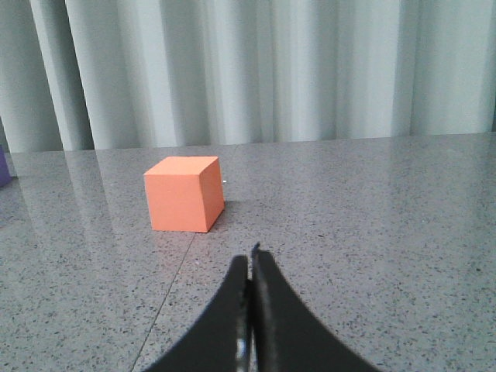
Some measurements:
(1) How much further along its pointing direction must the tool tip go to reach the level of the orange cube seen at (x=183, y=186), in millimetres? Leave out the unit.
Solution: 251
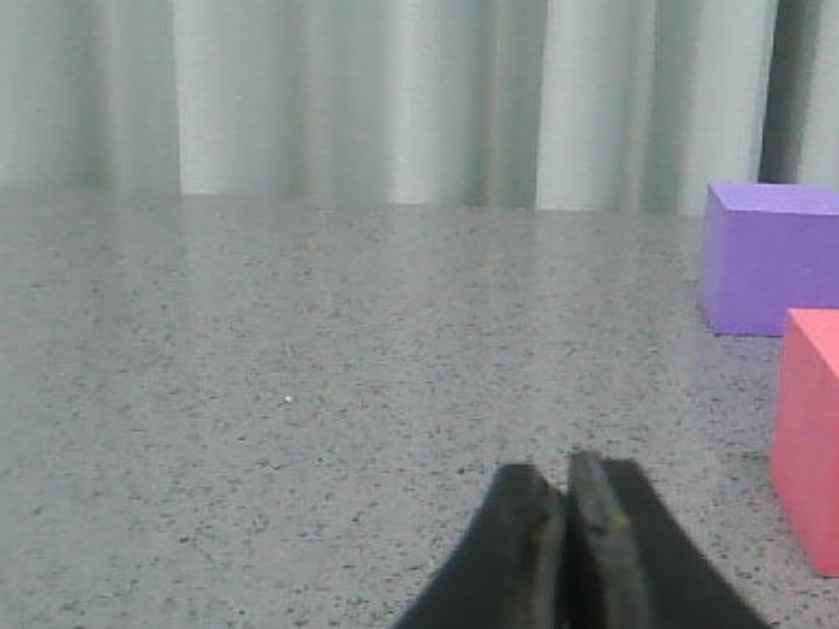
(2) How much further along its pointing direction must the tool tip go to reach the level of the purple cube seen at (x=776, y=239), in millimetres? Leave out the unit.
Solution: 358
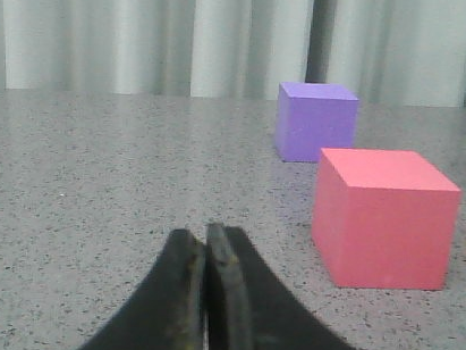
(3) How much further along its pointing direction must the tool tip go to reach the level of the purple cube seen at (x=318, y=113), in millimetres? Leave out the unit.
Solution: 357
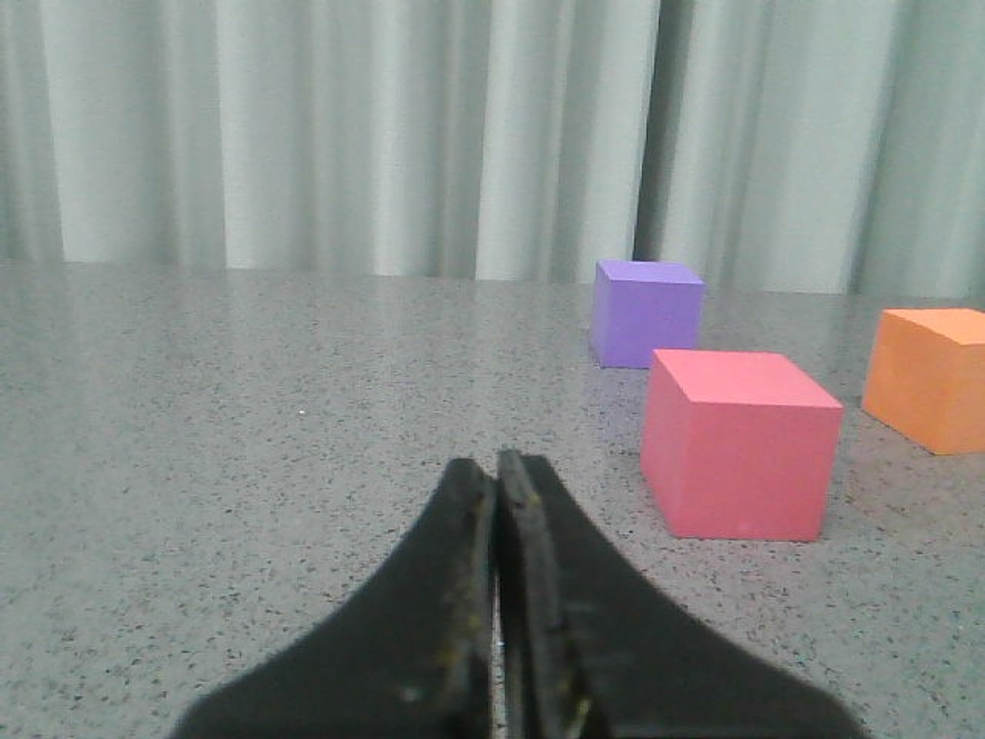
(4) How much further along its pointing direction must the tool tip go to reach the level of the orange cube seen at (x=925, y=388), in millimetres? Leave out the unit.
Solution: 267
